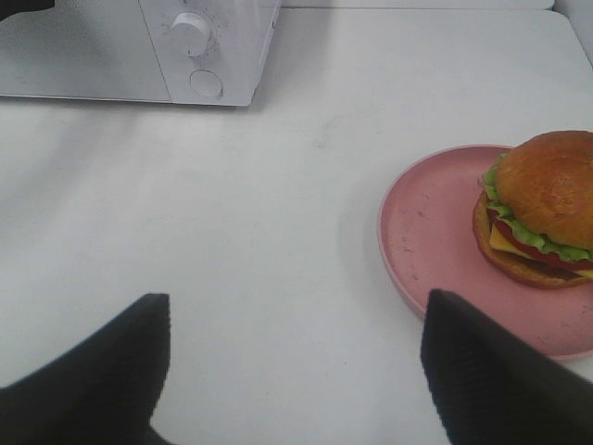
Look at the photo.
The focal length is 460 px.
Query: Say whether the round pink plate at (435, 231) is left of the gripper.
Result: nope
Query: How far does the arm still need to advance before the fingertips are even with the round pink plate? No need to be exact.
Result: approximately 276 mm
